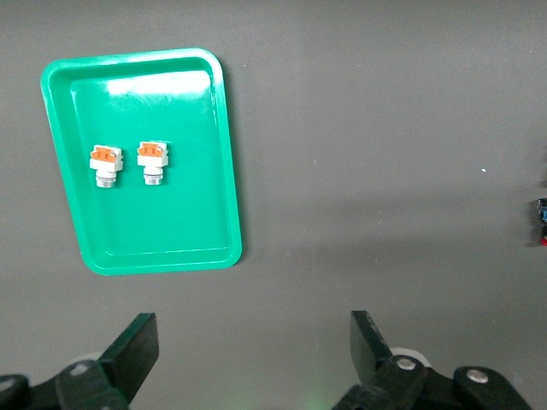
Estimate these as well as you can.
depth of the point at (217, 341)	60.4 centimeters.
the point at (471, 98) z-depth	48.8 centimeters.
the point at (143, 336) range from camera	13.6 centimeters.
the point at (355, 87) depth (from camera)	49.0 centimeters.
